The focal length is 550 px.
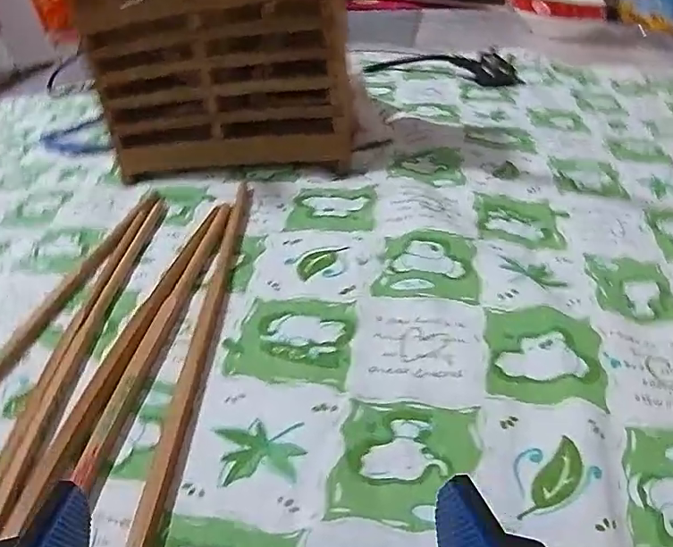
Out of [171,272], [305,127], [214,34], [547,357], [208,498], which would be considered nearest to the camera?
[208,498]

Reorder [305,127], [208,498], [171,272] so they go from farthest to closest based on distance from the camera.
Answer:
[305,127] → [171,272] → [208,498]

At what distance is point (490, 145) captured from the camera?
0.321 m

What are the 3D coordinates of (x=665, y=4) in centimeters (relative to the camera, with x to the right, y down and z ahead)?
(42.7, -35.3, 55.0)

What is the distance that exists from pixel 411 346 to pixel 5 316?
0.182 m

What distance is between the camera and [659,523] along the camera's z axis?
12.7 centimetres

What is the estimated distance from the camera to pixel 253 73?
28.0 cm

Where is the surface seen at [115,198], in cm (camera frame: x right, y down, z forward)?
(-13.0, -4.7, 30.8)

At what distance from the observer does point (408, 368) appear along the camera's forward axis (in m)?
0.182

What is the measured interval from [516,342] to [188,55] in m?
0.218

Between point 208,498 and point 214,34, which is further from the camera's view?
point 214,34

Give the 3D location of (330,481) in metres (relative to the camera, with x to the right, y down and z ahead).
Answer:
(-0.001, 0.059, 0.149)

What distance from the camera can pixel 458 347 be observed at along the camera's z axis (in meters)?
0.188

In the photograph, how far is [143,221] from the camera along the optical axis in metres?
0.276

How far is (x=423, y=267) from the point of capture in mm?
226

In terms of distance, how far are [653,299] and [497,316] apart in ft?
0.242

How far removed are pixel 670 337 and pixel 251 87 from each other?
0.767 feet

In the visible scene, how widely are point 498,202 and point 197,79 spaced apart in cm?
17.1

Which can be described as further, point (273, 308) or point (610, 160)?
point (610, 160)

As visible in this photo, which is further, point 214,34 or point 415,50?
point 415,50

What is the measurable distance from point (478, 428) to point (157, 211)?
0.200 meters

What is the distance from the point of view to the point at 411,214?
0.852 ft

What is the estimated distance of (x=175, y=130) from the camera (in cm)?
30.4
